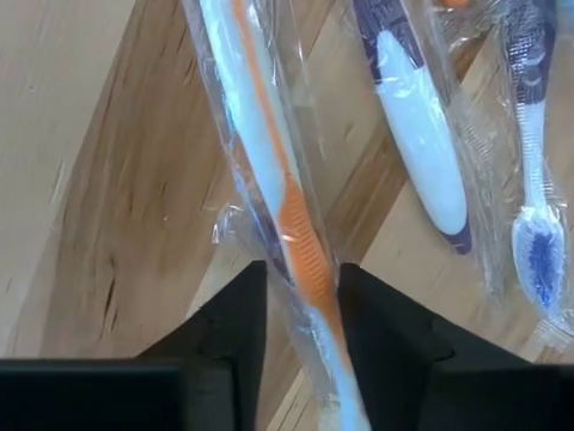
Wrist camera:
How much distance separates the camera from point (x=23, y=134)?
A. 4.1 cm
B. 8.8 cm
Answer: B
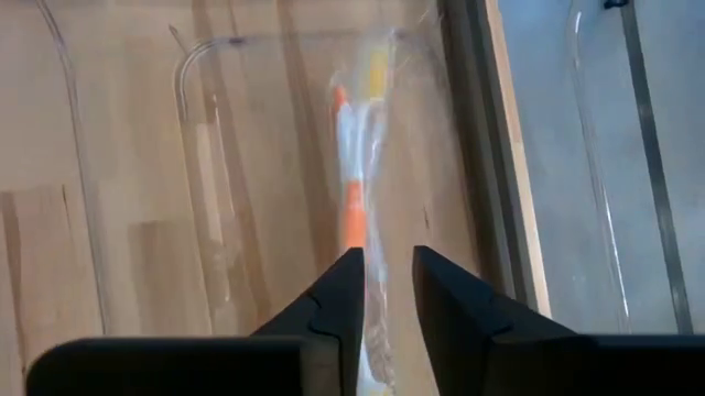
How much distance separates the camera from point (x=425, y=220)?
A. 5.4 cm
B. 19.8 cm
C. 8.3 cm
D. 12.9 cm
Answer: B
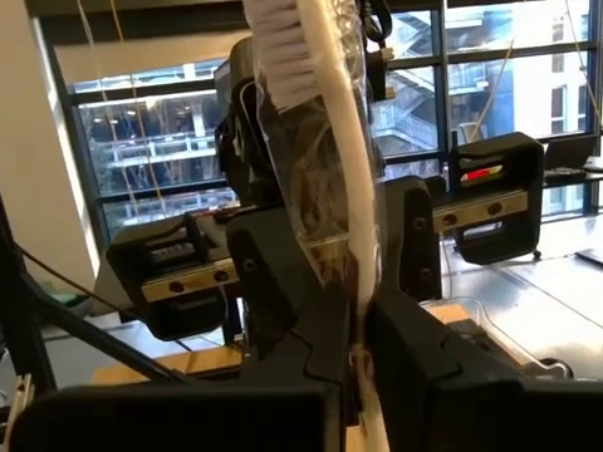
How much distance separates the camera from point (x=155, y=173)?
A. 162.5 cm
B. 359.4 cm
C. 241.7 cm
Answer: B
